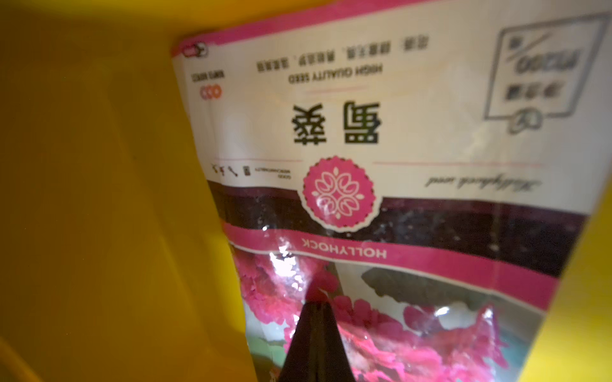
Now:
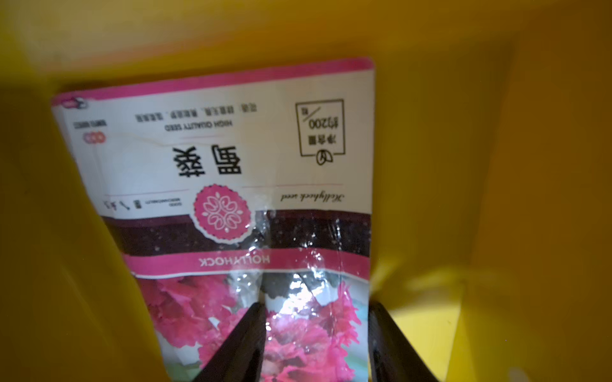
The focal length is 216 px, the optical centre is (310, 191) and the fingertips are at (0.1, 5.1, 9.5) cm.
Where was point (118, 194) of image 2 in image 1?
[227, 158]
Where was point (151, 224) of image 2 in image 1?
[258, 194]
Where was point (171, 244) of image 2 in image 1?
[274, 218]
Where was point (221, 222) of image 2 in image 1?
[333, 206]
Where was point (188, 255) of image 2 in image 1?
[291, 233]
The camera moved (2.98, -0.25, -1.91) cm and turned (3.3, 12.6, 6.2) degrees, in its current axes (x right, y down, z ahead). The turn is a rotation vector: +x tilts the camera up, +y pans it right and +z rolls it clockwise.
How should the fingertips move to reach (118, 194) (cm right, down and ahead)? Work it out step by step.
Match in image 1: (227, 158)
Lens distortion: small
Without the rotation = (227, 158) rotated by (-3.3, -12.6, -6.2) degrees = (164, 180)
Disparity in x = 164 − 118 = 46 px
Pixels from centre = 164 − 310 = -146 px
Depth = (focal length × move right − pixels from centre × move ahead) / disparity = (216 × 2.98 − (-146) × (-1.91)) / 46 = (643.68 − 278.86) / 46 = 364.82 / 46 = 7.9 cm
Right of the camera = (x − centre x) × depth / focal length = (118 − 310) × 7.9 / 216 = -7.0 cm
Down from the camera = (y − centre y) × depth / focal length = (194 − 191) × 7.9 / 216 = 0.1 cm
From the fingertips = (right, down, depth) − fingertips = (-7.0, 0.1, 7.9) − (0.1, 5.1, 9.5) = (-7.1, -5.0, -1.6) cm
Is that point where the fingertips would close? no
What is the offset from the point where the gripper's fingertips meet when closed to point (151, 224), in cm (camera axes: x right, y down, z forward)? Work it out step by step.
Match in image 1: (258, 194)
Lens distortion: small
Without the rotation = (258, 194) rotated by (-3.3, -12.6, -6.2) degrees = (205, 216)
Disparity in x = 205 − 151 = 54 px
Pixels from centre = 205 − 310 = -105 px
Depth = (focal length × move right − pixels from centre × move ahead) / disparity = (216 × 2.98 − (-105) × (-1.91)) / 54 = (643.68 − 200.55) / 54 = 443.13 / 54 = 8.2 cm
Right of the camera = (x − centre x) × depth / focal length = (151 − 310) × 8.2 / 216 = -6.0 cm
Down from the camera = (y − centre y) × depth / focal length = (224 − 191) × 8.2 / 216 = 1.3 cm
From the fingertips = (right, down, depth) − fingertips = (-6.0, 1.3, 8.2) − (0.1, 5.1, 9.5) = (-6.1, -3.8, -1.3) cm
Is that point where the fingertips would close? no
